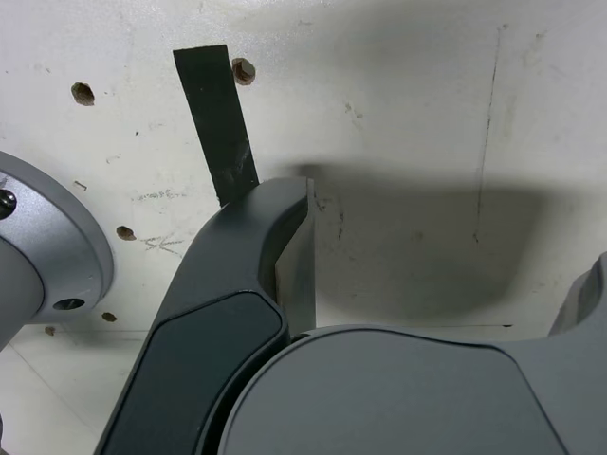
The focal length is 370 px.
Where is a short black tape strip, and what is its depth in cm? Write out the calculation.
Location: (216, 118)
Edges: (196, 128), (243, 117)
Apparent size = sqrt((243 - 196)^2 + (128 - 117)^2) = 48 px
Real size: about 2.0 cm
Distance = focal length * real size / apparent size = 370 * 2.0 / 48 = 15.4 cm
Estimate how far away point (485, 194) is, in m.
0.15
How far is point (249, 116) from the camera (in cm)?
14.3
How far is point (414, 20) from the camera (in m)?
0.12
